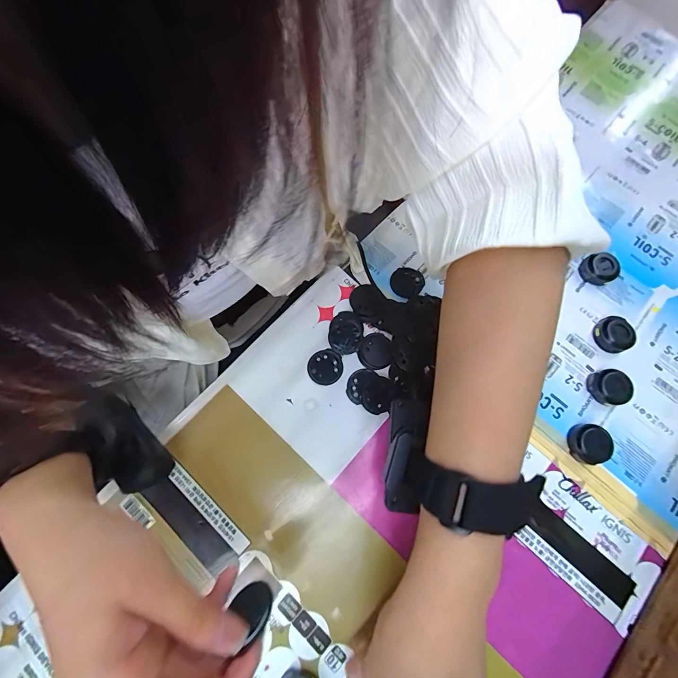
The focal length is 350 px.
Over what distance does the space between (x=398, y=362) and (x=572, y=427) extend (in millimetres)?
151

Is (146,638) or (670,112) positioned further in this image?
(670,112)

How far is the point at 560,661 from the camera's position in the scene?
24.0cm

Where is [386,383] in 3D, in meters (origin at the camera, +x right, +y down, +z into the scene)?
(0.039, 0.037, 0.291)

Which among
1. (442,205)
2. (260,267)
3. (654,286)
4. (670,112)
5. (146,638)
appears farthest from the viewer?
(670,112)

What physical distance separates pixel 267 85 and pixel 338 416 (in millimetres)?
223

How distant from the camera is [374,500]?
263 millimetres

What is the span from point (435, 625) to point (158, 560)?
13.4 centimetres

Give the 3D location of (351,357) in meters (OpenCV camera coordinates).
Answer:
(0.011, 0.016, 0.297)

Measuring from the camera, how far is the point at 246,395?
0.943 feet

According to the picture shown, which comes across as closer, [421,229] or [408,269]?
[421,229]

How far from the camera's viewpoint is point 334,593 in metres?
0.252

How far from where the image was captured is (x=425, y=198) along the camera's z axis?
0.182 meters

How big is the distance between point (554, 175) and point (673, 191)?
1.119ft

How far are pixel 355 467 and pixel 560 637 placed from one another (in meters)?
0.182

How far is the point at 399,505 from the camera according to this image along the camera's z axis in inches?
8.62

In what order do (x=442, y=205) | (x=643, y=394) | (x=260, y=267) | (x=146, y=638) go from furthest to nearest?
(x=643, y=394) → (x=260, y=267) → (x=442, y=205) → (x=146, y=638)

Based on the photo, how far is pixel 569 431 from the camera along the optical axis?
285 mm

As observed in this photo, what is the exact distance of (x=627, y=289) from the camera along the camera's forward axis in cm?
32.4

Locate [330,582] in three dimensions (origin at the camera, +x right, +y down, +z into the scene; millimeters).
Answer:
(-6, 180, 257)

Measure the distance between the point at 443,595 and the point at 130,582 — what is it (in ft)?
0.463

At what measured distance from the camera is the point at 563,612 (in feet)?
0.812

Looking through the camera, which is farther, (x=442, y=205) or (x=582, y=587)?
(x=582, y=587)
